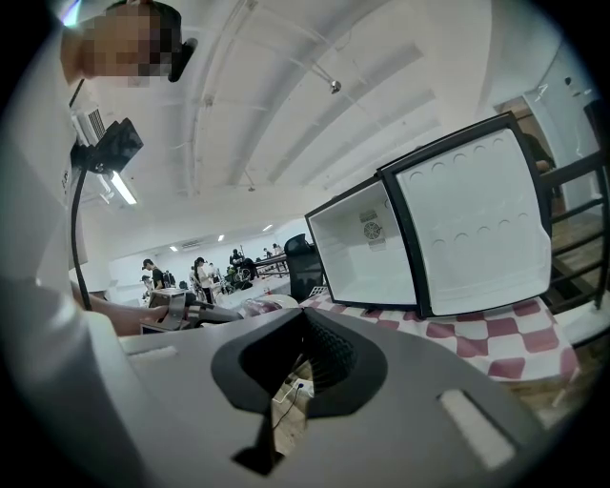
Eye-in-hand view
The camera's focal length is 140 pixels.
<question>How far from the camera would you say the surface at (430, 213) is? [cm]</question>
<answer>Roughly 30.6 cm from the viewpoint.</answer>
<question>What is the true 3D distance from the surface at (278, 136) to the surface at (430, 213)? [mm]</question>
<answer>roughly 3809 mm</answer>
